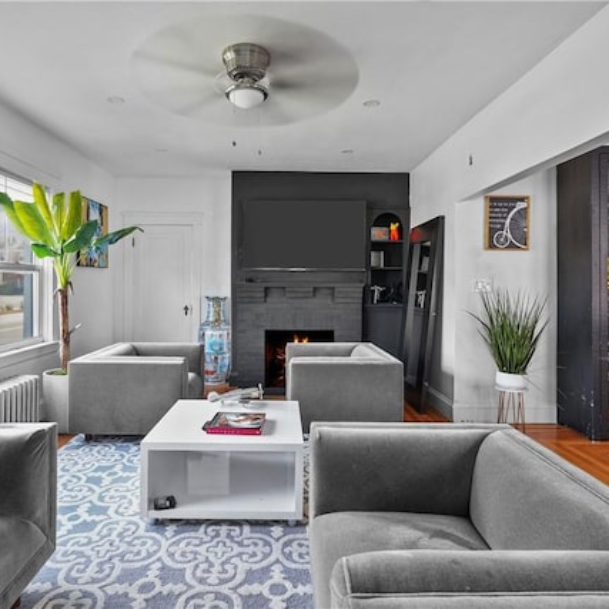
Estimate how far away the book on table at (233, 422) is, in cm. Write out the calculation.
Endpoints: (204, 423), (265, 424)
True size ≈ 32.9 cm
Size in pixels = √((265 - 204)² + (424 - 423)²) = 61 px
Focal length ≈ 470 px
Depth = focal length × true size / size in pixels = 470 × 32.9 / 61 = 253.5 cm
